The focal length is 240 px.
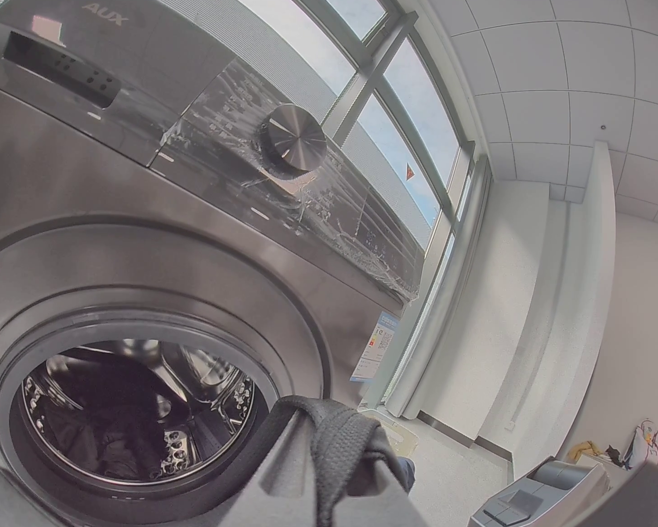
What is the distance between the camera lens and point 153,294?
0.491ft

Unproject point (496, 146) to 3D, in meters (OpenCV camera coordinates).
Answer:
(1.803, -1.283, 2.108)

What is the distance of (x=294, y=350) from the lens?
248mm

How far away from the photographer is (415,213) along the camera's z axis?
1.880 metres

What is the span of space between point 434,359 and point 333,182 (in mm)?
2234

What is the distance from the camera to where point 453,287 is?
2019 millimetres

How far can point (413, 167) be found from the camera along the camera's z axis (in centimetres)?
172.2

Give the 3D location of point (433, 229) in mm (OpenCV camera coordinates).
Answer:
(996, -338, 2164)

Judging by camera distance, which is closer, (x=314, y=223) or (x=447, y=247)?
(x=314, y=223)

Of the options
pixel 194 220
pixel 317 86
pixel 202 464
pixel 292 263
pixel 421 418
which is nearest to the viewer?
pixel 194 220

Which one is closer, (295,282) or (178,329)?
(178,329)

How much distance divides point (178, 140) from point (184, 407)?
0.571 metres

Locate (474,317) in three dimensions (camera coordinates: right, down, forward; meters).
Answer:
(1.414, 0.502, 2.038)

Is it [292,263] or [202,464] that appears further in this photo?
[202,464]

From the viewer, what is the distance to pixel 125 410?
0.312 metres

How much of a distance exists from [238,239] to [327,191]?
0.095 m

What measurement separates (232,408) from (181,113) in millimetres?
586

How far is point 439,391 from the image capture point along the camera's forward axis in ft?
6.376

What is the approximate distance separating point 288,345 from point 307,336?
0.078 ft

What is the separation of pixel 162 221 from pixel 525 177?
10.857ft

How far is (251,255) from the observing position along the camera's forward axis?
188 mm

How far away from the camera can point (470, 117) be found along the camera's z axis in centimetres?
198.5

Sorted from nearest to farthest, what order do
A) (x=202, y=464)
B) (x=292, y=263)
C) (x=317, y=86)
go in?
(x=292, y=263), (x=202, y=464), (x=317, y=86)
